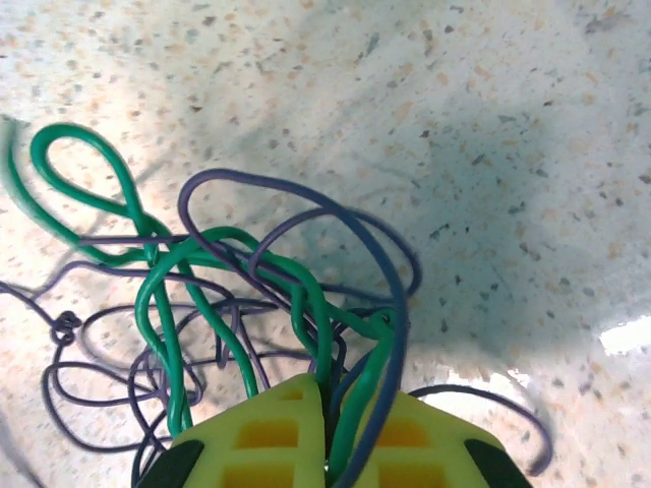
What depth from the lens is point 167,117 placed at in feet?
0.376

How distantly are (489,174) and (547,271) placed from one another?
26 millimetres

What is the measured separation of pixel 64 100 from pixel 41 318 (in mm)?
86

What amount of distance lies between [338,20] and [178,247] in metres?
0.069

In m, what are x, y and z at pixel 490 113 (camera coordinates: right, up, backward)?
(0.036, 0.030, -0.087)

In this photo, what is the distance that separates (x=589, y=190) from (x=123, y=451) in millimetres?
183

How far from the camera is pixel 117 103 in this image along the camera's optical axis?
0.119m

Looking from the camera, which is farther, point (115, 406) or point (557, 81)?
point (115, 406)

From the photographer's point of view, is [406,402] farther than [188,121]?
No

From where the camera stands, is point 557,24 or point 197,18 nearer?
point 557,24

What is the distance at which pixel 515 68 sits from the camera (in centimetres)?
8.4

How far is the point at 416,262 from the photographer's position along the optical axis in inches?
3.96

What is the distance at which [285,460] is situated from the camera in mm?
59

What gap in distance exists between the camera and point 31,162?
0.449ft

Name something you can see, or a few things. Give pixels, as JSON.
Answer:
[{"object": "cables", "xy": [255, 295]}]

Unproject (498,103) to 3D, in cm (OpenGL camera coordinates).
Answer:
(3.7, 3.2, -8.6)

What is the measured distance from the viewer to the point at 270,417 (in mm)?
71

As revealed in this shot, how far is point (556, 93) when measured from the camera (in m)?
0.082
